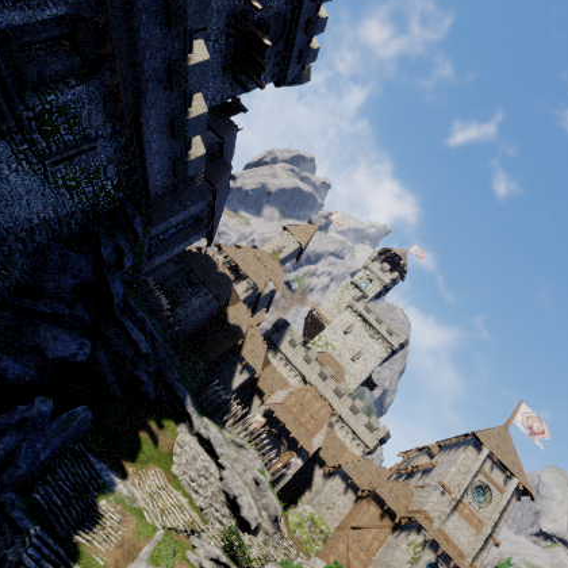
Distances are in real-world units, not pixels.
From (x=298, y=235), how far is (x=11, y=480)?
140 feet

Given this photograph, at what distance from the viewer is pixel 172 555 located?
21.6 m

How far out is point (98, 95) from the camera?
1820 cm

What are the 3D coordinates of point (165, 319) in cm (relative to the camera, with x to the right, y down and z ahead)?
(-936, 282, 3722)

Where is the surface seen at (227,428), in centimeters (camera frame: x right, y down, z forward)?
(-392, 1072, 3389)

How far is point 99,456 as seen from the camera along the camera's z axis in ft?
83.5

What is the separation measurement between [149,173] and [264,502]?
2304 cm

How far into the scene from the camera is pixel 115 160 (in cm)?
2173

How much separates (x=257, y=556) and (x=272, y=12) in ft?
108

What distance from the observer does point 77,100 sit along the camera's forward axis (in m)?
17.8

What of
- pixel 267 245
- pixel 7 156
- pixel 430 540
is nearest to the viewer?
pixel 7 156

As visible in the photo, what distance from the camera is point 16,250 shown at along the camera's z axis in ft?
71.7

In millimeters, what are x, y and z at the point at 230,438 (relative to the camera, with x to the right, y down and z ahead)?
(-3583, 11107, 32644)

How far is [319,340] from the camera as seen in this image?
6708 centimetres

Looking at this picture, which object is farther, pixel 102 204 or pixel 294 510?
pixel 294 510

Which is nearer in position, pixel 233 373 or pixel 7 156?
pixel 7 156

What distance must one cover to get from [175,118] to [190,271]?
19.4 metres

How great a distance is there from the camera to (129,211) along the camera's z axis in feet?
81.1

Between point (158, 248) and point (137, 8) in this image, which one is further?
point (158, 248)

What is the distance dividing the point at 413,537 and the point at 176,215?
29465mm

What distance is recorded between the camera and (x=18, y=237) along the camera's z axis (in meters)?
21.4

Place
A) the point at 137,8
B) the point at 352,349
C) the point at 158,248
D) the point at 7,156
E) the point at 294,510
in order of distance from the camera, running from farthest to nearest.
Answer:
the point at 352,349, the point at 294,510, the point at 158,248, the point at 7,156, the point at 137,8

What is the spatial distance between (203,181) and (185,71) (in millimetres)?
8384
